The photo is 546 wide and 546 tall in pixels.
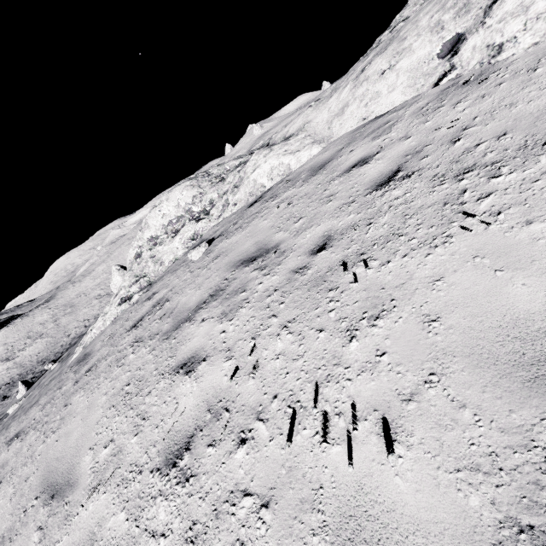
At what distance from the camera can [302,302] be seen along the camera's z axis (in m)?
3.09

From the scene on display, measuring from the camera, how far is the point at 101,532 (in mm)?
2717

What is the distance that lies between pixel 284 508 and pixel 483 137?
4.14 m

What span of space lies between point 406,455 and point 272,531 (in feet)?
3.43

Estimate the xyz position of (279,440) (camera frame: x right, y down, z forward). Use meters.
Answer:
(0.05, 1.35, 2.20)

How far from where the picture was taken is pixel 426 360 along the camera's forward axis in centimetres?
192

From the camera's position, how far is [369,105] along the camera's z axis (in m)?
6.15

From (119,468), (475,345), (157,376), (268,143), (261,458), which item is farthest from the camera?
(268,143)

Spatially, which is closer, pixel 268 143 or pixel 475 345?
pixel 475 345

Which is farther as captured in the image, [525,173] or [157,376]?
[157,376]

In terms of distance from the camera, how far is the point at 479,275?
2.06 m

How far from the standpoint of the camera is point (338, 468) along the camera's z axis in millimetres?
1834

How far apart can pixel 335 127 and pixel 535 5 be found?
3638 millimetres

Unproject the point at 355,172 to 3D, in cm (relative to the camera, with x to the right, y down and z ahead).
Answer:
(136, -166, 452)

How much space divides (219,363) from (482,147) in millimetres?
3863

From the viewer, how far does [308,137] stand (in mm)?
7543

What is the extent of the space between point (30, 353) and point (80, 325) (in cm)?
1322

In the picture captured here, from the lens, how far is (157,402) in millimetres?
3488

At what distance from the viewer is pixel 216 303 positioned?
4344 mm

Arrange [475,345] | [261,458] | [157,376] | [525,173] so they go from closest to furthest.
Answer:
[475,345]
[261,458]
[525,173]
[157,376]

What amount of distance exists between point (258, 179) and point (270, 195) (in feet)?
4.90

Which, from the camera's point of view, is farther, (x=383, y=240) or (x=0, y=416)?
(x=0, y=416)

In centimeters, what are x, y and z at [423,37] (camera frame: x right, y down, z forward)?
(317, -495, 575)
